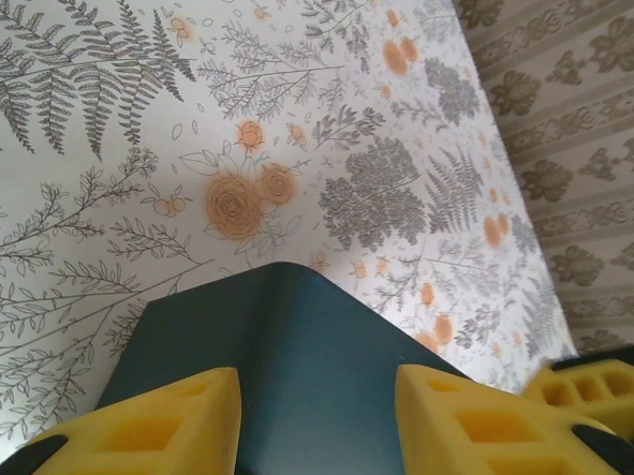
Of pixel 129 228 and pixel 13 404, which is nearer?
pixel 13 404

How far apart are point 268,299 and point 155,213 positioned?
0.131 meters

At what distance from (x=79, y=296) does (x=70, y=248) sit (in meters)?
0.024

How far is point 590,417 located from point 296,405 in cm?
12.6

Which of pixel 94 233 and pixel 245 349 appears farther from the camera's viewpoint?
pixel 94 233

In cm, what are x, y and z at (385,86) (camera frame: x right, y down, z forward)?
(7.0, -15.4, 42.4)

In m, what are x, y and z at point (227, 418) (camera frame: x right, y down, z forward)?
(-0.018, 0.036, 0.082)

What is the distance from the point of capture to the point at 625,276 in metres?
0.608

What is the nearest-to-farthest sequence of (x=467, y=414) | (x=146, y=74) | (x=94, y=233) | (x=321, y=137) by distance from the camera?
(x=467, y=414) < (x=94, y=233) < (x=146, y=74) < (x=321, y=137)

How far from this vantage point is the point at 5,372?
0.173 m

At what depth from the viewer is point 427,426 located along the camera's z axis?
0.229 feet

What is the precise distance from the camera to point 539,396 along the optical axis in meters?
0.180

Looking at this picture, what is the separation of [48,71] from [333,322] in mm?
195

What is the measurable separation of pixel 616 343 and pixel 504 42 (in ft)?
1.601

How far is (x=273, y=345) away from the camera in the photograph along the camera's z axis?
12.0 cm

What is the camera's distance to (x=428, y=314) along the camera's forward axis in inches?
15.34

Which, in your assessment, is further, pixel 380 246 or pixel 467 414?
pixel 380 246

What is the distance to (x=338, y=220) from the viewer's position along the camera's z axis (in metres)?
0.333

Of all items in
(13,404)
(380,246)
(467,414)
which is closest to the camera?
(467,414)

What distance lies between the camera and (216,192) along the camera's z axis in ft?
0.858

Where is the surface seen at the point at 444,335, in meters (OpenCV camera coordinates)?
(0.121, 0.093, 0.400)

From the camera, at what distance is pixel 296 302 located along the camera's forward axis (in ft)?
0.421

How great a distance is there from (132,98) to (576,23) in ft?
1.929
